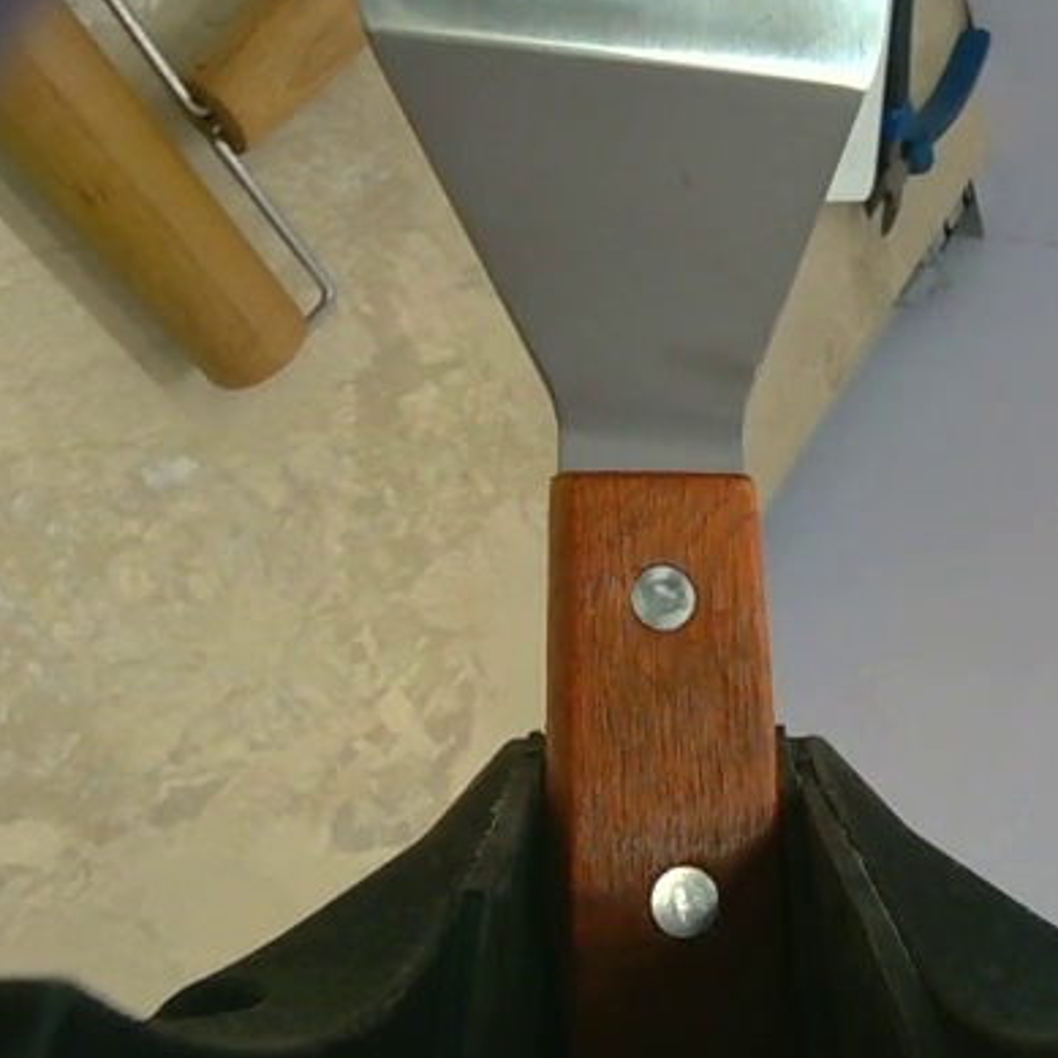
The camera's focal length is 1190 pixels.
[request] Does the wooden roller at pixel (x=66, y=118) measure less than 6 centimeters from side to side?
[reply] yes
